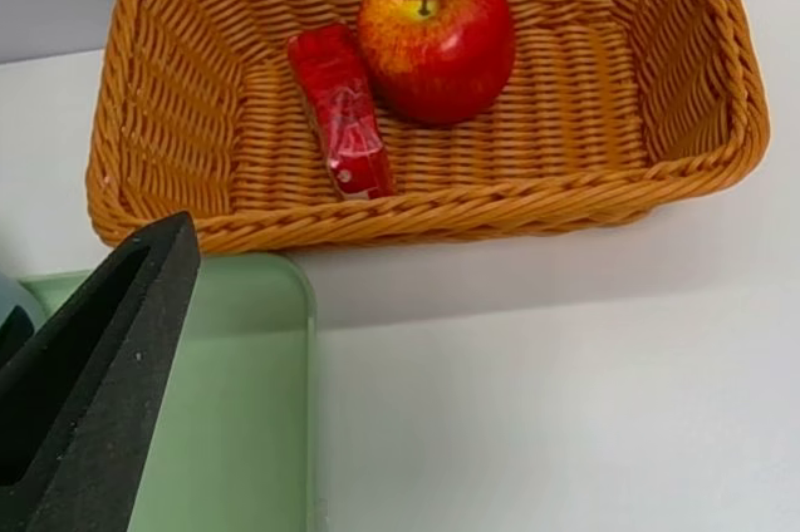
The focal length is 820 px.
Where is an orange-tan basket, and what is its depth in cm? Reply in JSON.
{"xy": [621, 131], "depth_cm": 42.8}
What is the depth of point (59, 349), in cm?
9.4
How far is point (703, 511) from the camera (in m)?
0.360
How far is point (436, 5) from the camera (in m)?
0.392
